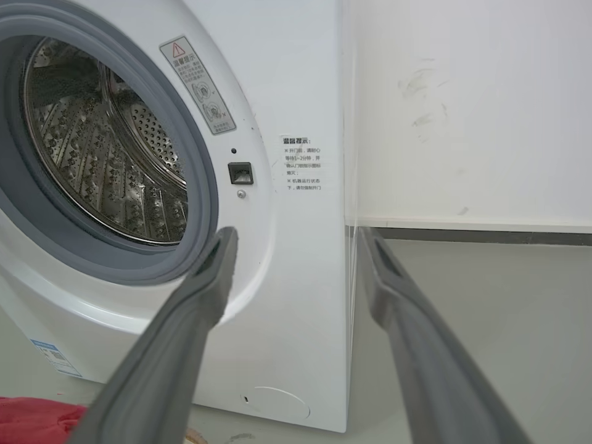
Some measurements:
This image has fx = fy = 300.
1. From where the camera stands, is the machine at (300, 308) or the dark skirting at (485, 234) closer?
the machine
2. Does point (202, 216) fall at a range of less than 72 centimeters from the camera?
yes
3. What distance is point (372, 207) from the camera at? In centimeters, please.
94.0 centimeters
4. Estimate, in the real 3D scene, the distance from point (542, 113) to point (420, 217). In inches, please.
15.2 inches
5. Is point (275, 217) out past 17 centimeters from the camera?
yes
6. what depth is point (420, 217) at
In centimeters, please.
91.6 centimeters
